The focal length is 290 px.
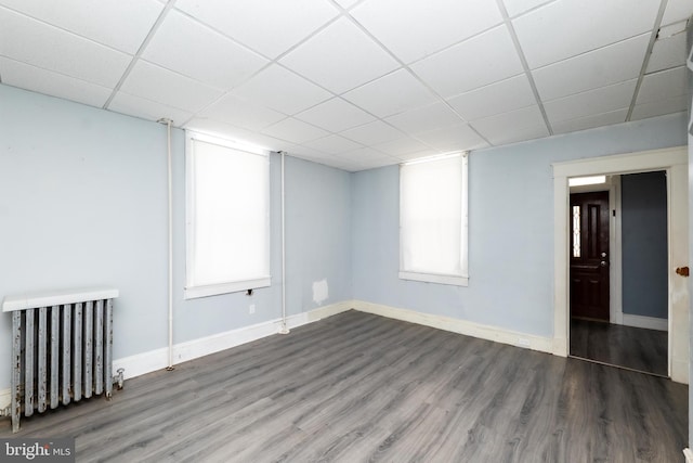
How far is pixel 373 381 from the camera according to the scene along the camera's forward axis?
2.85 meters

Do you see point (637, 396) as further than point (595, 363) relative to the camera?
No

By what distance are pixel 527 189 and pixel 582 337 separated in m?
2.29

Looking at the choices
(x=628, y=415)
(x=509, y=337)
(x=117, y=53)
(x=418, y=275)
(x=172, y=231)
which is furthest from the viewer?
(x=418, y=275)

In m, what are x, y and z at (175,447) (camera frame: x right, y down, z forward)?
(-1.14, 1.44, 1.94)

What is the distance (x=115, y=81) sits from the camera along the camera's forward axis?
2271 millimetres

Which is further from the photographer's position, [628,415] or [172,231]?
[172,231]

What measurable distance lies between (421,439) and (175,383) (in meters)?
2.29

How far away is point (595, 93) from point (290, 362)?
385 centimetres

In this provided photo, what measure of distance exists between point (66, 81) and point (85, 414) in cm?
260

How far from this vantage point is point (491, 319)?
12.9ft

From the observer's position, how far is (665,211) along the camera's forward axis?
432 centimetres

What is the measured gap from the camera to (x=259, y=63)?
2047 mm

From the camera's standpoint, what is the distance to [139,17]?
161cm

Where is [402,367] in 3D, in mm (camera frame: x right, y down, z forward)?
(603, 1465, 3156)

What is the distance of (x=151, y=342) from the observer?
9.95ft

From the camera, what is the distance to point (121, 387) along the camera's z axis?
267 cm

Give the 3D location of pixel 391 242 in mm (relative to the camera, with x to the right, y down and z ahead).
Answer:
(775, 187, 5031)

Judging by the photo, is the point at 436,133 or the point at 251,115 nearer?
the point at 251,115

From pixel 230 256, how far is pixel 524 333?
3.86 m

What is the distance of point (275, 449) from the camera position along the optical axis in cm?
193

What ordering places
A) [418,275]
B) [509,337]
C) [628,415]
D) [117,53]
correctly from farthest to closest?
[418,275] > [509,337] > [628,415] > [117,53]

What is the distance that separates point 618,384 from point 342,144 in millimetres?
3851
